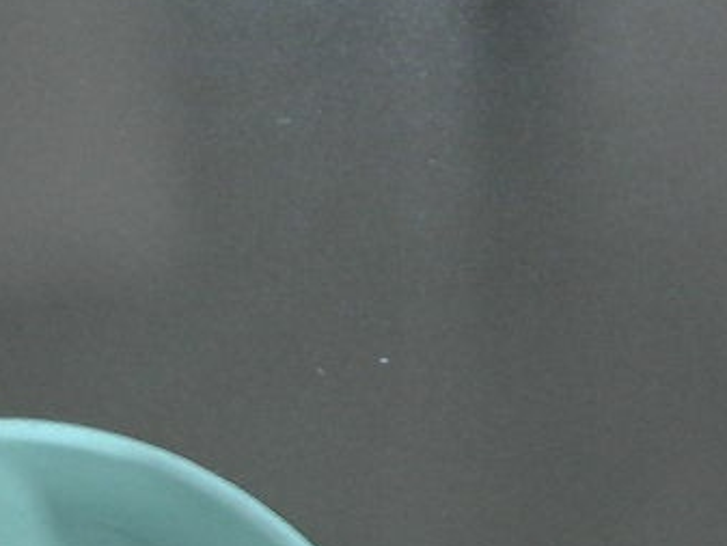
**Question:** distance from camera to the point at (367, 197)?
[1] 0.206 m
[2] 0.384 m
**Answer:** 1

**Question:** Between the point at (600, 67) and the point at (367, 197), how far is it?
[1] 0.055 m
[2] 0.104 m
[3] 0.029 m
**Answer:** 1

**Question:** Where along the depth axis is the point at (253, 458), counting from the camera?
[1] 0.373 m
[2] 0.199 m
[3] 0.699 m
[4] 1.309 m
**Answer:** 2

**Question:** the depth at the point at (149, 277)?
[1] 0.314 m
[2] 0.205 m
[3] 0.134 m
**Answer:** 2

**Question:** Need depth of the point at (393, 165) from the camera.
[1] 0.206 m
[2] 0.145 m
**Answer:** 1

**Question:** Check: the point at (182, 400) nearer than 0.1 m to camera?
[1] Yes
[2] No
**Answer:** 2

